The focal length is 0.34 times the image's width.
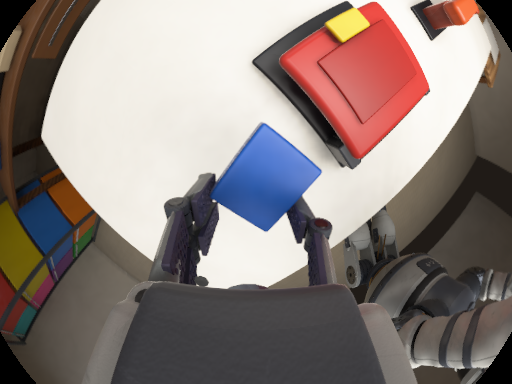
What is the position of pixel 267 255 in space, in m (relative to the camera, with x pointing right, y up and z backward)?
(0.024, -0.135, -0.355)

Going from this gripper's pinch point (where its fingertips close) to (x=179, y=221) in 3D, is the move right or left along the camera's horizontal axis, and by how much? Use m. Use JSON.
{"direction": "left", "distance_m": 0.032}

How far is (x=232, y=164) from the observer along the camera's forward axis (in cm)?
10.5

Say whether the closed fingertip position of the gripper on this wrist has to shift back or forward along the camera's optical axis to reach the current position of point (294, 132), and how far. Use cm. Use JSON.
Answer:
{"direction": "forward", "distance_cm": 11.7}

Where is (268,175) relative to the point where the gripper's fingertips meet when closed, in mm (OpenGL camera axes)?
(12, 23, 24)

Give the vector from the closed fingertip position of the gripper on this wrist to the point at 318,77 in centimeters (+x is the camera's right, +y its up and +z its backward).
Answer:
(7.1, 13.5, -2.0)

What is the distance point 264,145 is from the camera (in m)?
0.100

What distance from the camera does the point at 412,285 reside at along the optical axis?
0.270m

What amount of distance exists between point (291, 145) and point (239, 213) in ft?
0.185

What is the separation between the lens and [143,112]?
226mm

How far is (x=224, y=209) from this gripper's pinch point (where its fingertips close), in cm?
18.1

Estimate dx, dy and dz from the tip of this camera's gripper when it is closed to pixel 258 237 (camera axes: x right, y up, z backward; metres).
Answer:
(0.009, -0.076, -0.201)

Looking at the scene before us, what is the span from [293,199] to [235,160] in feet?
0.150

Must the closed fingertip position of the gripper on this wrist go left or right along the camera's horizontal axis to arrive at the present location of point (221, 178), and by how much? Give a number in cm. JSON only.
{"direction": "left", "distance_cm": 1.8}

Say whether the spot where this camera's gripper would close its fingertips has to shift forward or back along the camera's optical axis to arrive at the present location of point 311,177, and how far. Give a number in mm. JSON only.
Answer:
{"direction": "back", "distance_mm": 23}

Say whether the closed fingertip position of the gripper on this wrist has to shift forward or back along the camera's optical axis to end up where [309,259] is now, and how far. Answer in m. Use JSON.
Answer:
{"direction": "back", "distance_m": 0.044}

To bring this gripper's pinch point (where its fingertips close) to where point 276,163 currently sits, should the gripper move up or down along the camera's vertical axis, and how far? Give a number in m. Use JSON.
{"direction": "up", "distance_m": 0.030}

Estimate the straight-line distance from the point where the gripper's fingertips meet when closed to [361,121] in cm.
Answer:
16.2

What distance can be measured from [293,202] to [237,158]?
4.7cm

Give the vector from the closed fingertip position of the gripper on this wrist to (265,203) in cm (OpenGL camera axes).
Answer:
(1.0, 0.5, 1.6)
